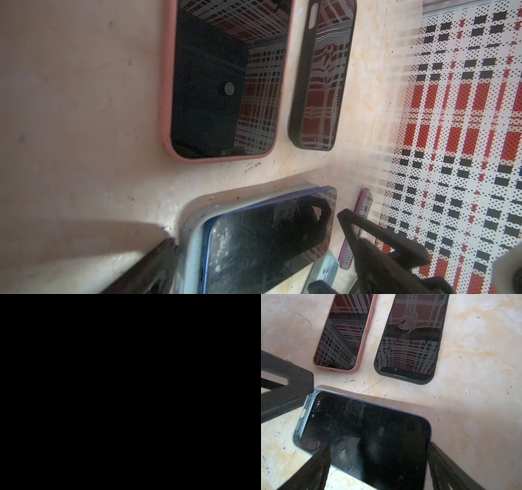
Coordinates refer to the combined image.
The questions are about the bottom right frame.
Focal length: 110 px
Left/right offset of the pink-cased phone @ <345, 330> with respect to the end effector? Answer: Approximately 45 mm left.
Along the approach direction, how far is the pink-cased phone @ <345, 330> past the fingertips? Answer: 127 mm.
